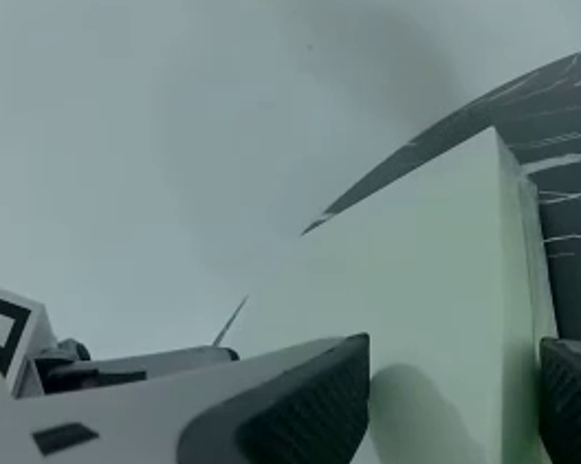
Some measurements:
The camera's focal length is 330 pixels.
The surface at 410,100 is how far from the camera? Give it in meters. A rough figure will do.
0.50 meters
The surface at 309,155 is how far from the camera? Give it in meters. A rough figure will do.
0.57 meters
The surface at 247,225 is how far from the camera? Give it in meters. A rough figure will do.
0.64 meters
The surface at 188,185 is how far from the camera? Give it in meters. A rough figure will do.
0.63 meters
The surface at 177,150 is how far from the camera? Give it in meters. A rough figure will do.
0.61 meters
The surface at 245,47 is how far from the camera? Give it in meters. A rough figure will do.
0.52 meters
